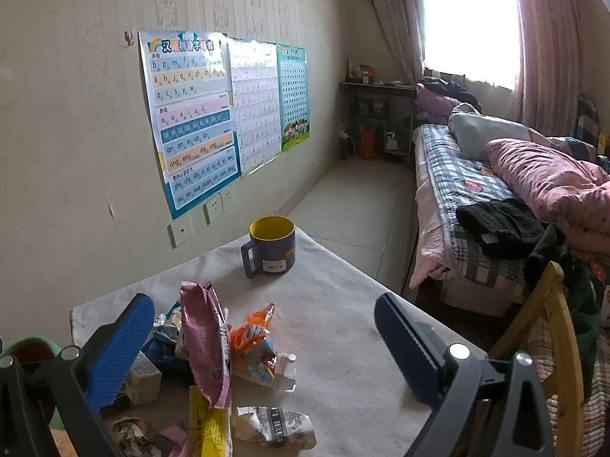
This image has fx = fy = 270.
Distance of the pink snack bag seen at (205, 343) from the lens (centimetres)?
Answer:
Measured from the camera, the pink snack bag seen at (205, 343) is 25.8 cm away.
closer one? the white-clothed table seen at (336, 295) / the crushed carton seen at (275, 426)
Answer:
Between the crushed carton seen at (275, 426) and the white-clothed table seen at (336, 295), the nearer to the camera turns out to be the crushed carton.
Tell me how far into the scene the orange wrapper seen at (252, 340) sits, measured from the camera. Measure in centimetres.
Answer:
The orange wrapper seen at (252, 340) appears at a camera distance of 26.9 cm.
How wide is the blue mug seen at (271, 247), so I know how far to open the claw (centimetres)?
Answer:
The real-world width of the blue mug seen at (271, 247) is close to 10.2 cm.
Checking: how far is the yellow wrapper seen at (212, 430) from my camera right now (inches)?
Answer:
The estimated depth of the yellow wrapper seen at (212, 430) from the camera is 8.1 in.
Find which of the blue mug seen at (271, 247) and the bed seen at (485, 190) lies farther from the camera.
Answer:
Looking at the blue mug seen at (271, 247) and the bed seen at (485, 190), the one further back is the bed.
